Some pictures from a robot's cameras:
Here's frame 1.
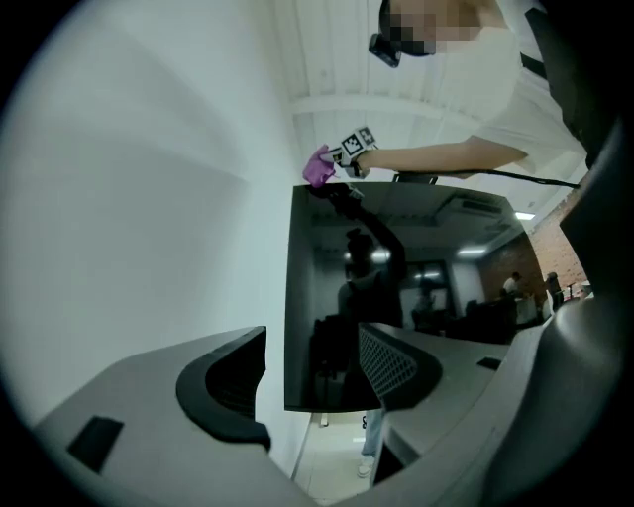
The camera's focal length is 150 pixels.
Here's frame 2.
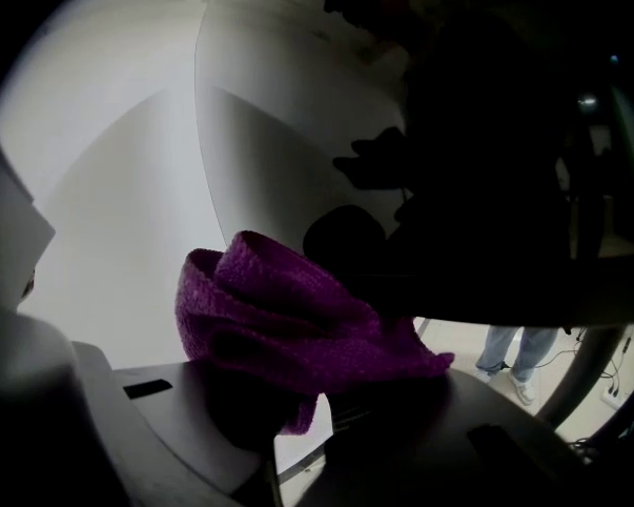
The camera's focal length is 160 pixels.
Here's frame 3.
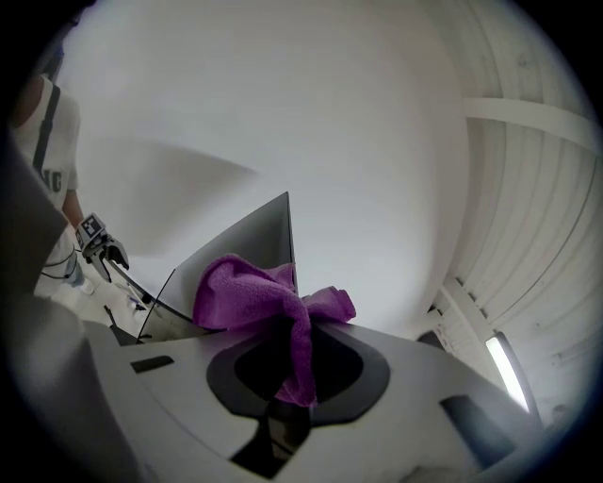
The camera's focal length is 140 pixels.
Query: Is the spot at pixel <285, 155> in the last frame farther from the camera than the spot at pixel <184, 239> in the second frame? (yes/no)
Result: yes
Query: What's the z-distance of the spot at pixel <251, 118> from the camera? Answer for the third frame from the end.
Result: roughly 40.6 cm
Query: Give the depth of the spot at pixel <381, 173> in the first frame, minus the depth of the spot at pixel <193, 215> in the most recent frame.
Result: 125.0 cm
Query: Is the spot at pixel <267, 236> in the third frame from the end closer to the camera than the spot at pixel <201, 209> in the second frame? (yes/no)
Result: no
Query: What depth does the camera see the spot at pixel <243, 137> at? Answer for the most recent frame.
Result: roughly 42.3 cm
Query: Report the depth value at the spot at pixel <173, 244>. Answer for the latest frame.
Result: roughly 64.2 cm
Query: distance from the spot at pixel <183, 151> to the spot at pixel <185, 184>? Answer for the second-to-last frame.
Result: roughly 9.6 cm
